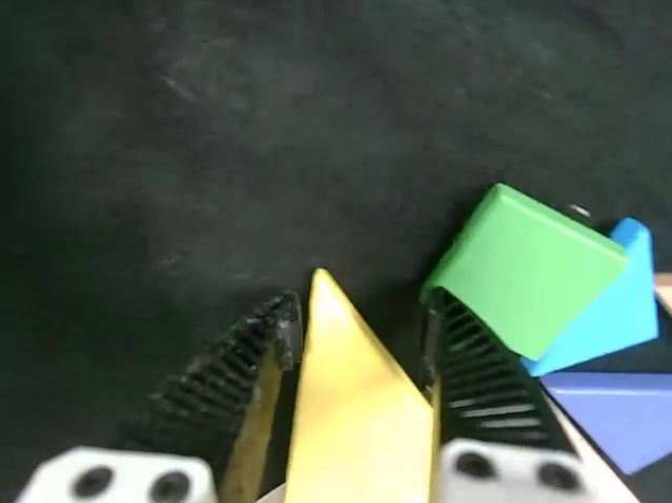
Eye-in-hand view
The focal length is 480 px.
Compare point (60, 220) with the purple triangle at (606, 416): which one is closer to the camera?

point (60, 220)

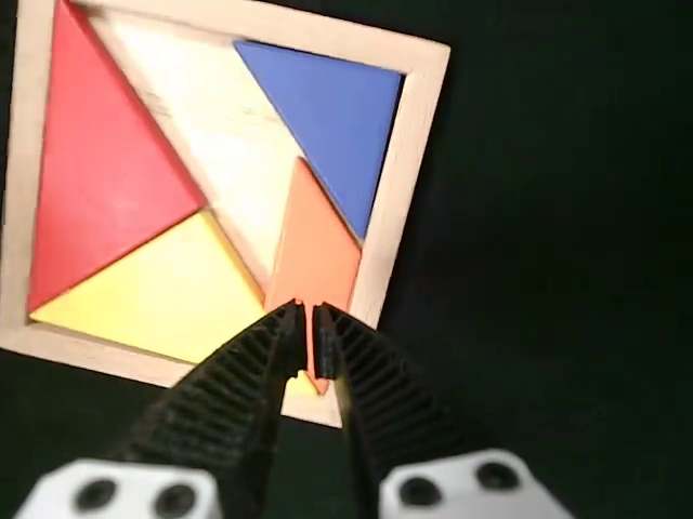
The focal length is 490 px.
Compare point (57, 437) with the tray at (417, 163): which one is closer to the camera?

tray at (417, 163)

